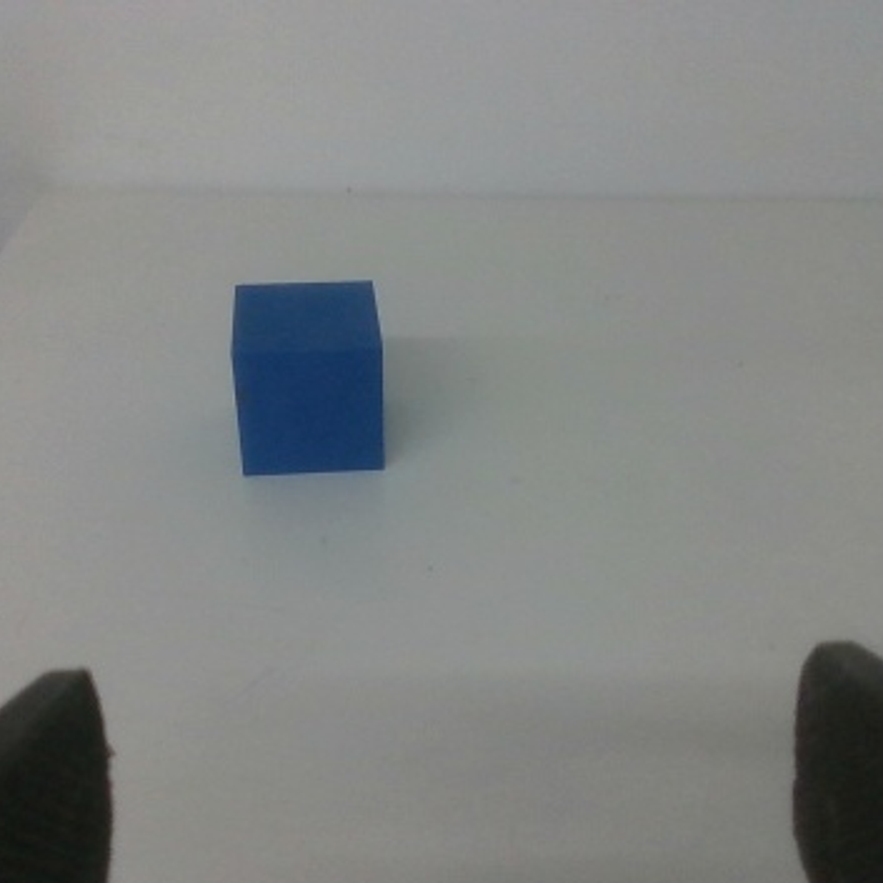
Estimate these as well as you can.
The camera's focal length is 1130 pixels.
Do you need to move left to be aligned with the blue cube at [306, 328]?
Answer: yep
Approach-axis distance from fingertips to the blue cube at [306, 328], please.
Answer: 10.7 in
